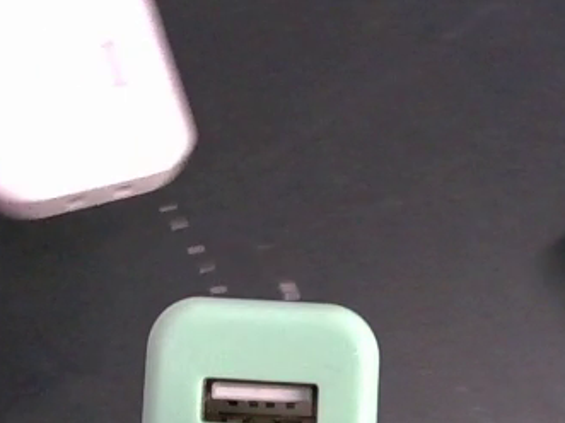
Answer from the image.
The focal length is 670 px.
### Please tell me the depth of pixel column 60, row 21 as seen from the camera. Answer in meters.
0.177 m

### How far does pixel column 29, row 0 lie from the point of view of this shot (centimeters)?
17.5 cm

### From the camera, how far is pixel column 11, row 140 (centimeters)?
16.4 cm

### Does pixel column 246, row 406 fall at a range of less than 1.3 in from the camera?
No

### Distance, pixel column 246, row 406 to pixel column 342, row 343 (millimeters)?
14 mm

